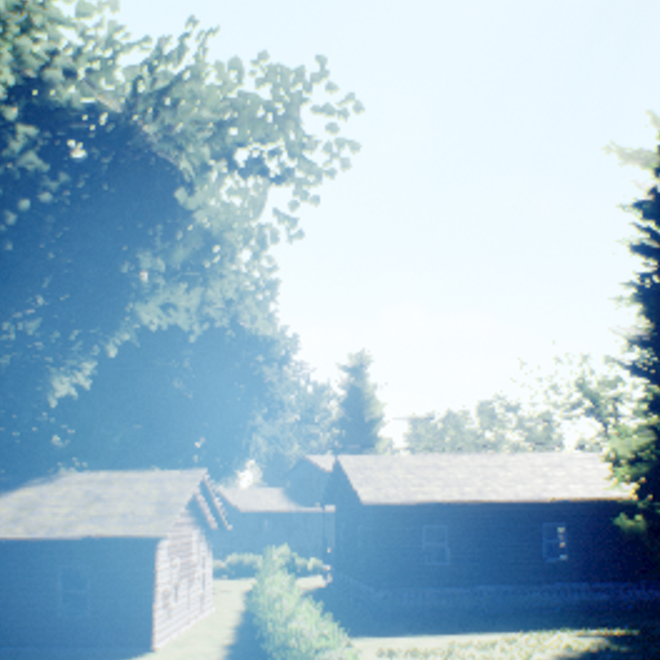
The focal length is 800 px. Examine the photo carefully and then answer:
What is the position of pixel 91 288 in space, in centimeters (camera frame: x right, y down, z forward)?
(-709, -117, 2344)

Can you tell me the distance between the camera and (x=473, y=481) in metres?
34.1

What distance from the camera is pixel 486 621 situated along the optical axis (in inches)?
1168

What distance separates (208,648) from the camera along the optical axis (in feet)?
81.3

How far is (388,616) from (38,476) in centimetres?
1470

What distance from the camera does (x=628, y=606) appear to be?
32941 mm

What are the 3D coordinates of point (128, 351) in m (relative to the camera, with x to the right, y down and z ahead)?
(-10.21, 1.15, 39.99)

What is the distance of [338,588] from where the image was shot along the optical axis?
1612 inches

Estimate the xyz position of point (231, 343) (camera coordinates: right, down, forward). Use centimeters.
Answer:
(-567, 87, 4520)

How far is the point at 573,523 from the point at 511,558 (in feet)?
10.1

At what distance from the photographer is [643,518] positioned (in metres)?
33.8

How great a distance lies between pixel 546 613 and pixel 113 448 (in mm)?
24998

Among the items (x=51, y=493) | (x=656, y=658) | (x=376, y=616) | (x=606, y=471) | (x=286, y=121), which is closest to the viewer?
(x=286, y=121)

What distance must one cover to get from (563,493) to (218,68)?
869 inches

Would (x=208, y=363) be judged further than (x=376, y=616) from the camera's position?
Yes

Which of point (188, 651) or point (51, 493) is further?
point (51, 493)

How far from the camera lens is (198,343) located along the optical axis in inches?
1755

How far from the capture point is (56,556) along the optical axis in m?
24.8

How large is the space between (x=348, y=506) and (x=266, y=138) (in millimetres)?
21939

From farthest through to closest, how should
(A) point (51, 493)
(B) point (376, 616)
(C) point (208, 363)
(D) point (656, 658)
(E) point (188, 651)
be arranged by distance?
(C) point (208, 363) > (B) point (376, 616) > (A) point (51, 493) > (E) point (188, 651) > (D) point (656, 658)

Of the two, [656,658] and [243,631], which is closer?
[656,658]

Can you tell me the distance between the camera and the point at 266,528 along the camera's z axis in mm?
77718

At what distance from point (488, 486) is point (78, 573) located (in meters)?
18.1
